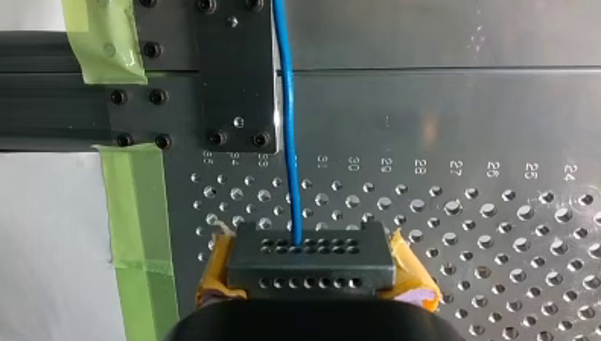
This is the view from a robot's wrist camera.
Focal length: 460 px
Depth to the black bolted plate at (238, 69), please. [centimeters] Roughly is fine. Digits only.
29
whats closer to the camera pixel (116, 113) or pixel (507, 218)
pixel (507, 218)
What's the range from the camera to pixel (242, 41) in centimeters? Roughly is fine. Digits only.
28
